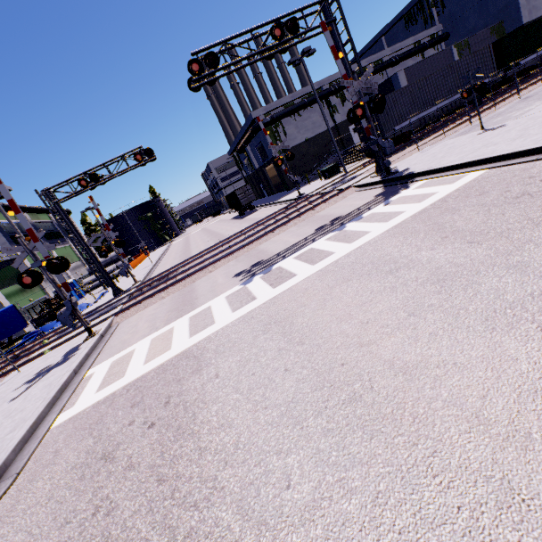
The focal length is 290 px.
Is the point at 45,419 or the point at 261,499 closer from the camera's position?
the point at 261,499

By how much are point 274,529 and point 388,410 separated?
1668 millimetres

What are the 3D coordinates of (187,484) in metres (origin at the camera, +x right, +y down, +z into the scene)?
(-1.06, 2.71, 3.63)

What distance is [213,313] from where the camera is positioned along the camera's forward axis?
9017 millimetres

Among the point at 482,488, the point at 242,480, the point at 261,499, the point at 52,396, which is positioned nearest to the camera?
the point at 482,488

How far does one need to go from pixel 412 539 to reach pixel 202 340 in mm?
6033

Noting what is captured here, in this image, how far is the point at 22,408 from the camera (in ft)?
27.4

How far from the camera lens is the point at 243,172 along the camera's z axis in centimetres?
5608

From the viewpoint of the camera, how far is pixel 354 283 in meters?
6.45

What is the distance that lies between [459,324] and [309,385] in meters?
2.24

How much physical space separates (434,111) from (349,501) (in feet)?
92.1

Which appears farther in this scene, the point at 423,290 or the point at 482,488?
the point at 423,290

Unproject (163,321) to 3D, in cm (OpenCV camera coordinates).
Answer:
(-409, 191, 1081)

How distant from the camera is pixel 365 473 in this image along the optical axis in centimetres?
280

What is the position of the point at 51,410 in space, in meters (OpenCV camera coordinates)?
(-6.02, 3.81, 7.76)

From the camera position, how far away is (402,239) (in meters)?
7.44

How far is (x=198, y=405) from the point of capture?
5.03 metres

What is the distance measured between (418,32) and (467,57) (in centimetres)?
2892

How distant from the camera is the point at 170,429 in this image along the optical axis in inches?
188

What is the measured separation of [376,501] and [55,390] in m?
9.43

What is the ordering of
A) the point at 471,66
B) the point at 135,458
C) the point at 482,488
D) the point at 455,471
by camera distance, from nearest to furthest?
the point at 482,488, the point at 455,471, the point at 135,458, the point at 471,66

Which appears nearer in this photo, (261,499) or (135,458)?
(261,499)

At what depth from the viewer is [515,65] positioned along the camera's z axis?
80.4 ft
